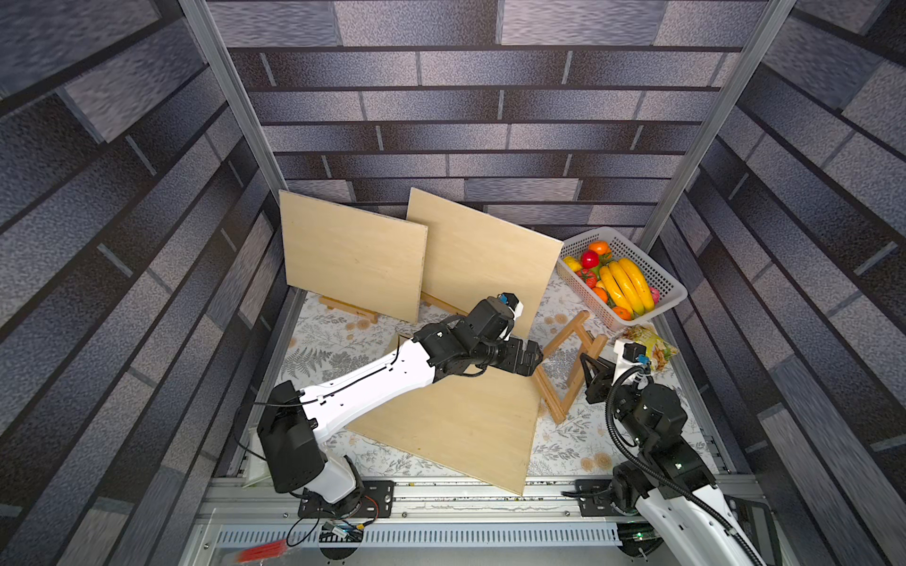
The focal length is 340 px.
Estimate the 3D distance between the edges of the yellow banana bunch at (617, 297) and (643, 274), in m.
0.098
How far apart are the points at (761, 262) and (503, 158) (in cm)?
67.2
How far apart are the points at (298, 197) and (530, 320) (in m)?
0.714
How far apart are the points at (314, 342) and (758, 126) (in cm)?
124.7
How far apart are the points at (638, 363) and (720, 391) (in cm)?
44.8
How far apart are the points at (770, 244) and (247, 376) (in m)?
1.287
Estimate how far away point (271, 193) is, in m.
1.027
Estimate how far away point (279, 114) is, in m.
0.888
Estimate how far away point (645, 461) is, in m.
0.579
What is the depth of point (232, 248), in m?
0.843
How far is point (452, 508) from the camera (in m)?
0.749
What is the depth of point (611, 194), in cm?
108.9
